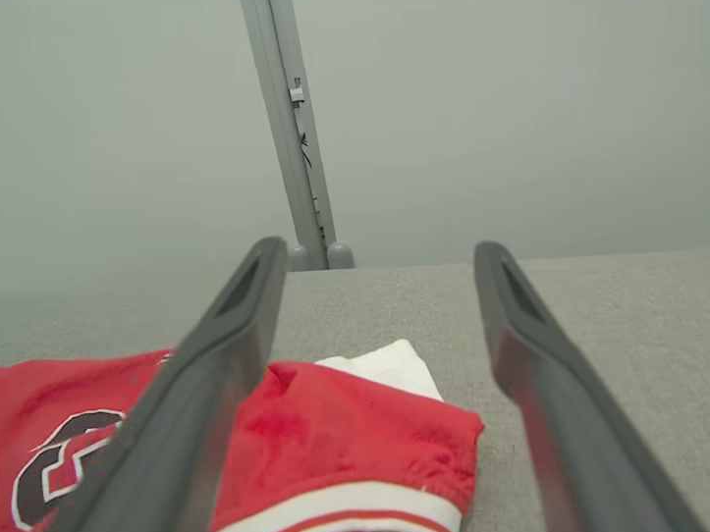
Between the point at <20, 96> and the point at <561, 170>, which is at greater depth? The point at <20, 96> is farther.
what is distance between the point at <522, 370> and the garment at pixel <7, 457>
(Unit: centimetres) That's roughly 31.8 centimeters.
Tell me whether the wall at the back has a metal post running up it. Yes
What distance separates the garment at pixel <7, 457> from the camera (centimetres)? Depth: 28.7 centimeters.
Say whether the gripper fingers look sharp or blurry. Blurry
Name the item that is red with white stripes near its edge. A piece of clothing
